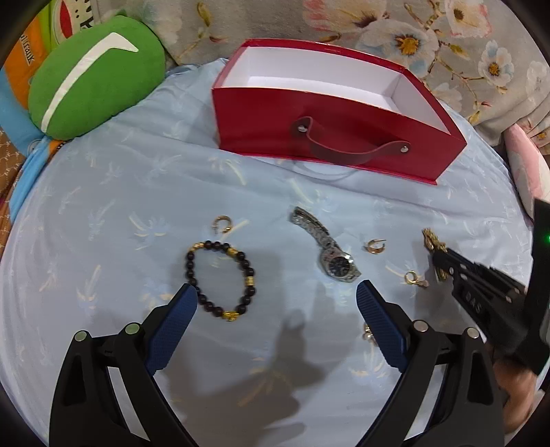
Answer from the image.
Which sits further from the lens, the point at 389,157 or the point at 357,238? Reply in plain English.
It would be the point at 389,157.

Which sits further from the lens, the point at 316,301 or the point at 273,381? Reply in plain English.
It would be the point at 316,301.

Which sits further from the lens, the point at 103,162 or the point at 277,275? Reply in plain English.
It would be the point at 103,162.

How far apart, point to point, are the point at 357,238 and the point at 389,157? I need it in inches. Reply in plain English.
It's about 4.7 inches.

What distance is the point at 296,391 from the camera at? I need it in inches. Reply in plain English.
Somewhere near 4.7 inches.

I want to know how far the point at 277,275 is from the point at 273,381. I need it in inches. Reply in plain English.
roughly 3.4 inches

